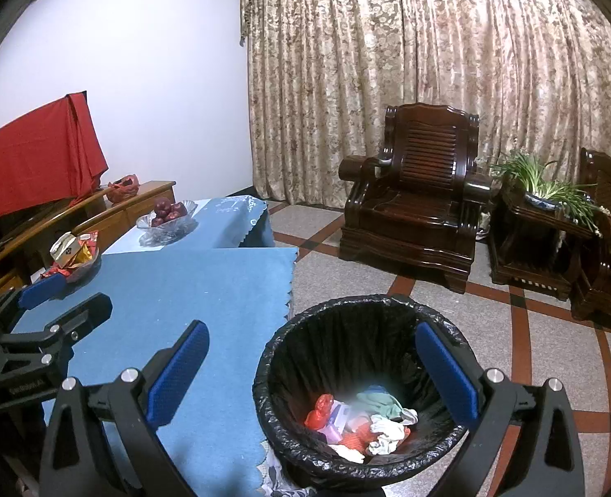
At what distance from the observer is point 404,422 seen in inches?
15.38

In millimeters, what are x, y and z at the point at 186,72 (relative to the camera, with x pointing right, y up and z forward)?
(-1101, 1606, 1693)

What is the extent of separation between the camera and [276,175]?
2627 millimetres

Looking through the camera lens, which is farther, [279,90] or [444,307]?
[279,90]

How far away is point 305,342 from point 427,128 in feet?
5.625

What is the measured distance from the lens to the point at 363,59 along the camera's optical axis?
160.7cm

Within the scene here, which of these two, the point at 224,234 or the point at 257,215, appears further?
the point at 257,215

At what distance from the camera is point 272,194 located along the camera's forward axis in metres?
2.768

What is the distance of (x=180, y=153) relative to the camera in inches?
76.97

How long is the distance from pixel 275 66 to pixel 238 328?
8.405ft

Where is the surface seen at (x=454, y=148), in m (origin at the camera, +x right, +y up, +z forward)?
(1.020, 0.699, 1.421)

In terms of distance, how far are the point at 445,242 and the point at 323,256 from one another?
2.545 ft

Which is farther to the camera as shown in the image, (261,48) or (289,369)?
(261,48)

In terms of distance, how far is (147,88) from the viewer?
1455 mm

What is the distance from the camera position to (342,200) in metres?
2.363

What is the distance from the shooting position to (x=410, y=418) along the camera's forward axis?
1.268ft

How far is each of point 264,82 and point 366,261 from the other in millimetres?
2114

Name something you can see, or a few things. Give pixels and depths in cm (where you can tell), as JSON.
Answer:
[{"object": "speckled grey floor", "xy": [559, 354]}, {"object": "bin", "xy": [353, 354], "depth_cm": 48.6}]
